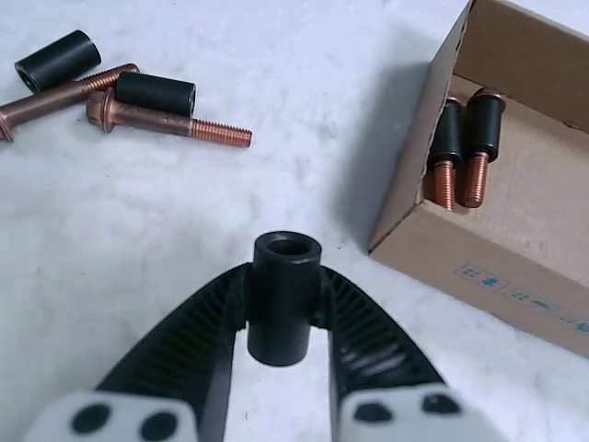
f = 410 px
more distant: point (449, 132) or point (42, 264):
Point (449, 132).
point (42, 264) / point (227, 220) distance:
74 mm.
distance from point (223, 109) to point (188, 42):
52 mm.
